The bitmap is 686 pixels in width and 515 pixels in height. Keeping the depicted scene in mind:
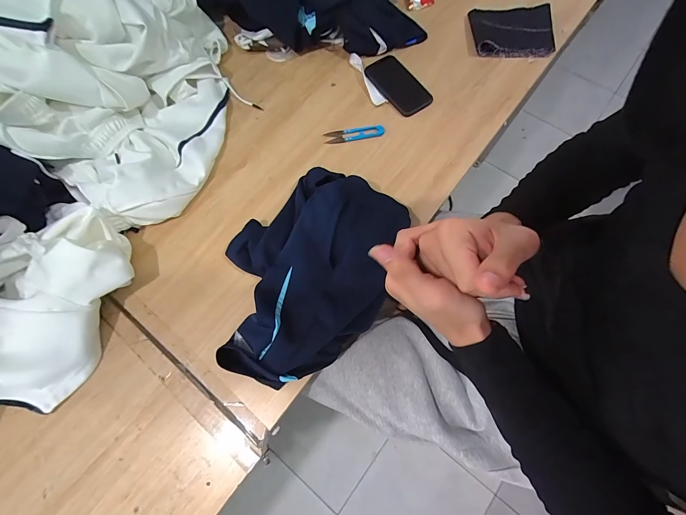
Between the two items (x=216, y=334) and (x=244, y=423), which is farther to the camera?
(x=216, y=334)

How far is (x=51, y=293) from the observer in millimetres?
436

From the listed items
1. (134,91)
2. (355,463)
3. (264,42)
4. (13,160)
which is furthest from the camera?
(355,463)

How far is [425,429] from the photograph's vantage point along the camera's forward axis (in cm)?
43.5

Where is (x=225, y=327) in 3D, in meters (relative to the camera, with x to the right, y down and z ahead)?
(-0.194, 0.116, 0.490)

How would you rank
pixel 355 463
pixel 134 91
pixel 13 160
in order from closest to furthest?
pixel 13 160, pixel 134 91, pixel 355 463

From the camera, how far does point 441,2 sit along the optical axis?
0.70 meters

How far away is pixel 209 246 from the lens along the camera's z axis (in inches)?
21.11

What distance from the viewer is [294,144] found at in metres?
0.59

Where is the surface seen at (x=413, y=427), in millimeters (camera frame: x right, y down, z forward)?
(106, 256, 447)

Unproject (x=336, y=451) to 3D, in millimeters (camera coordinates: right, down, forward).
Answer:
(-26, 762, 1166)

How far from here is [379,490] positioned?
3.631 ft

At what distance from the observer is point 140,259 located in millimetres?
535

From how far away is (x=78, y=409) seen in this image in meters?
0.45

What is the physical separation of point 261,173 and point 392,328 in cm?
38.4

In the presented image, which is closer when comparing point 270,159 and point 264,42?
point 270,159

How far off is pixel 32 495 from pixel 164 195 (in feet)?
1.56

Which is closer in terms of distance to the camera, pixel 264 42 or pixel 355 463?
pixel 264 42

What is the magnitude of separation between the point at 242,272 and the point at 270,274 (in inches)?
2.69

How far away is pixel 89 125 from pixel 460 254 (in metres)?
0.65

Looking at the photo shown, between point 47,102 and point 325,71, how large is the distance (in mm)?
506

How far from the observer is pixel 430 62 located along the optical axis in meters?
0.65

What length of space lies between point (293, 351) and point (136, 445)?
0.27 m
